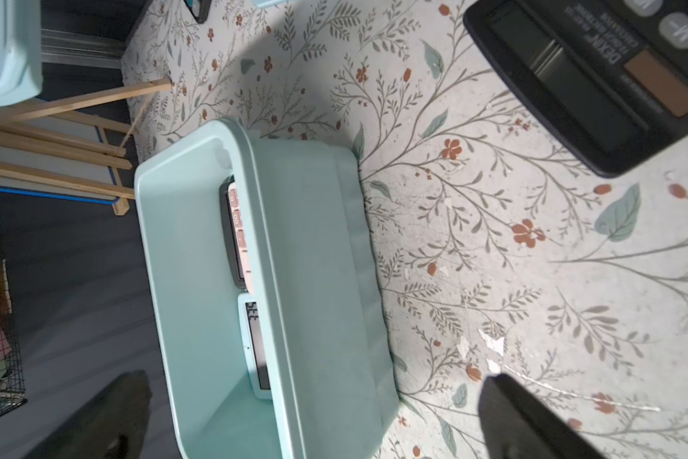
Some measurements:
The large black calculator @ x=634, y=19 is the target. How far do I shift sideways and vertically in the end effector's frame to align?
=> 15.7 centimetres right, 8.1 centimetres up
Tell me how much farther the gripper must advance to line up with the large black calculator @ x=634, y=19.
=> 13.2 centimetres
